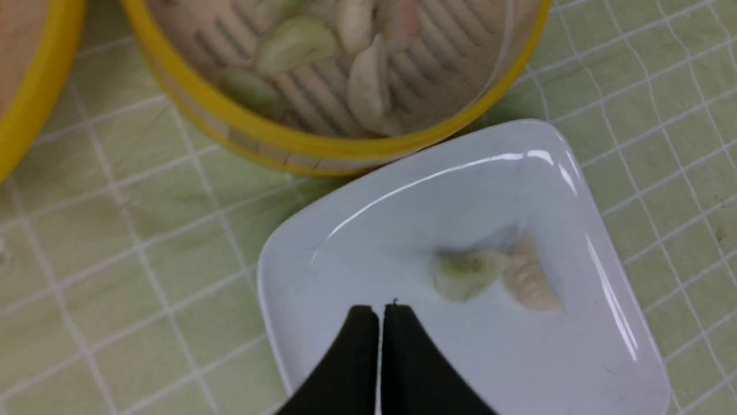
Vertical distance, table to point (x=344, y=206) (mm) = 18
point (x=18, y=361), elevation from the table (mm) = 0
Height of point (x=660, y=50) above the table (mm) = 0
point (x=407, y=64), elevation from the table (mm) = 29
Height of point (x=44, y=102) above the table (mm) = 72
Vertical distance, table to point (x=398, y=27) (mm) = 46
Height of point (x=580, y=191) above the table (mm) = 19
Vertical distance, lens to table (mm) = 333
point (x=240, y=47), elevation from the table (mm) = 29
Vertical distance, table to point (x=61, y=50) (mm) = 72
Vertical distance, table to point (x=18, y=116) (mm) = 78
